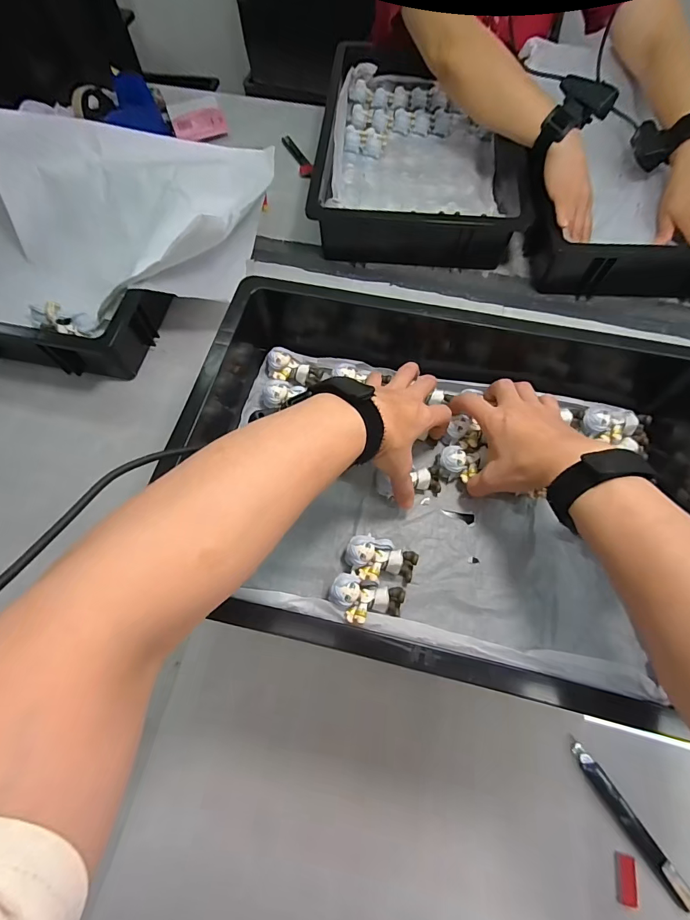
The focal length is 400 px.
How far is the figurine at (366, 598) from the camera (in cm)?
34.3
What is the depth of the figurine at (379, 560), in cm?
36.1
